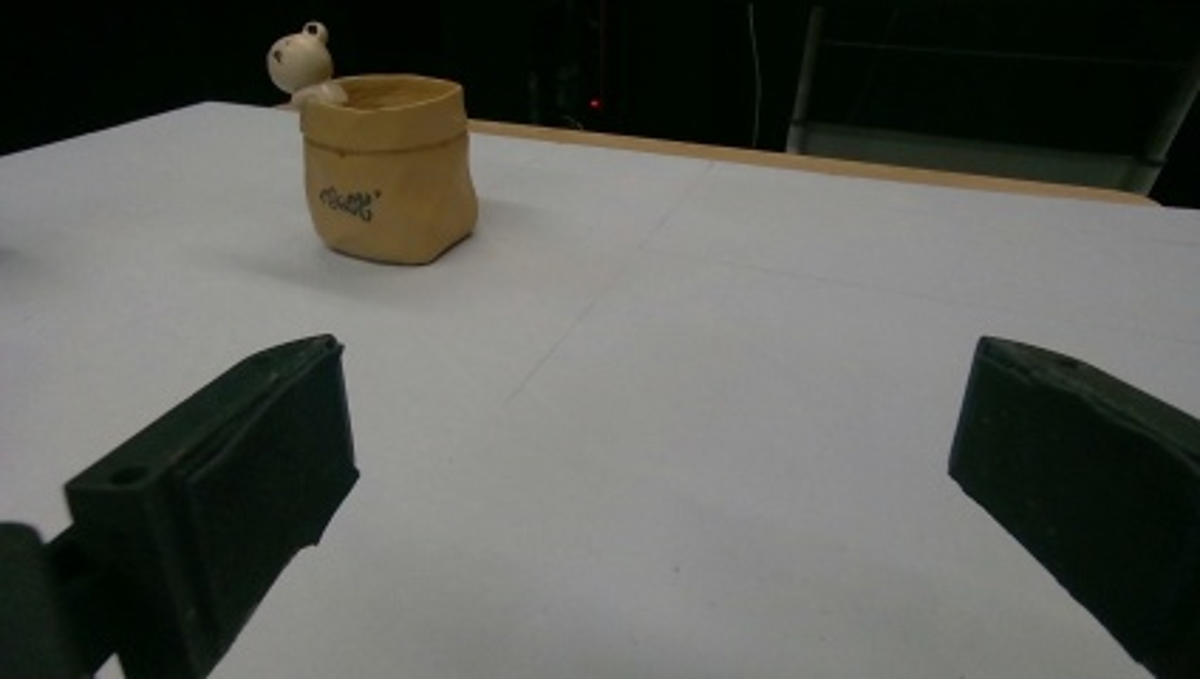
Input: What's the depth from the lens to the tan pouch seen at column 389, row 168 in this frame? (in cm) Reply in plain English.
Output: In this image, the depth of the tan pouch seen at column 389, row 168 is roughly 27.8 cm.
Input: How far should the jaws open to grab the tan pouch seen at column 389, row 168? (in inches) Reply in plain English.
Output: The span of the tan pouch seen at column 389, row 168 from edge to edge is 3.0 in.
